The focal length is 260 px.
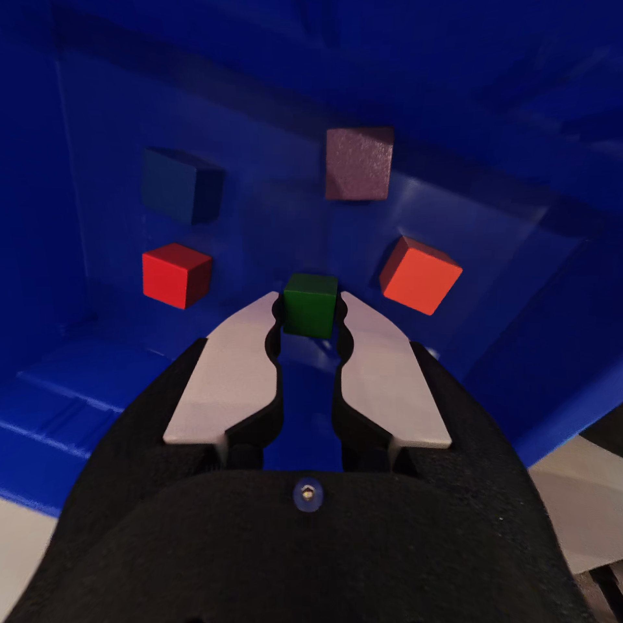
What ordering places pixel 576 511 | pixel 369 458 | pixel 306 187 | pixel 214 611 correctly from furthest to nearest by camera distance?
pixel 576 511, pixel 306 187, pixel 369 458, pixel 214 611

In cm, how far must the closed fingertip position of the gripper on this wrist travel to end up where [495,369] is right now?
11.1

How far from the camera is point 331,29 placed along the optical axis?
66 millimetres

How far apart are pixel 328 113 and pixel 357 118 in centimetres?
1.3

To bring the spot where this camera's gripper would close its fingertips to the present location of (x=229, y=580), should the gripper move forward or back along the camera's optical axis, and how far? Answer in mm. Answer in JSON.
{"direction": "back", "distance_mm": 105}

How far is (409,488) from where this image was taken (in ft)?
0.166

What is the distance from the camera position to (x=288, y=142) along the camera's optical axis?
12.2 centimetres

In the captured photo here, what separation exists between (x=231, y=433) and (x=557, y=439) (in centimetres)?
14.1

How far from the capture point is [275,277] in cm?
15.6

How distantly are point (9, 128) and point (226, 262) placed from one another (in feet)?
0.351

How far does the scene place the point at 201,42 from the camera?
10.0 cm

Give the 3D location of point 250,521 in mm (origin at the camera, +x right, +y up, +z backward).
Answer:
(-11, -37, -46)

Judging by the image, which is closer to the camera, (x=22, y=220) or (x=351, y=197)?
(x=351, y=197)

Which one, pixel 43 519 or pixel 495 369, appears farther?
pixel 43 519

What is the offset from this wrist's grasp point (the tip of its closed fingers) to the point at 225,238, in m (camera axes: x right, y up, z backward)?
(-0.048, 0.034, -0.005)

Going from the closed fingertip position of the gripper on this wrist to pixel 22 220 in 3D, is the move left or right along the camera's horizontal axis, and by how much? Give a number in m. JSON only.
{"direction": "left", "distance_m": 0.147}

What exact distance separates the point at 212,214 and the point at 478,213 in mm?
131

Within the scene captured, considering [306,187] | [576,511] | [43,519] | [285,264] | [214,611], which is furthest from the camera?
[43,519]

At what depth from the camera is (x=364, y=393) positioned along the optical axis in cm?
7.5

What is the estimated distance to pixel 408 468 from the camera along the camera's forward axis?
0.198 ft

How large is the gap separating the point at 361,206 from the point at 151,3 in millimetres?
102

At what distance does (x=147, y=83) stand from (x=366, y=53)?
11.0 cm

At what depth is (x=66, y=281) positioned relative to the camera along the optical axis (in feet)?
0.550

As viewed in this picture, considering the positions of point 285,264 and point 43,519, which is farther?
point 43,519

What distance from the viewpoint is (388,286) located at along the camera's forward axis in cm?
12.0

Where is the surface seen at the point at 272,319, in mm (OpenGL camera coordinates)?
(-16, -3, -105)

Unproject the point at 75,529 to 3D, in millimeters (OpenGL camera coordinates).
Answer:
(-43, -40, -47)
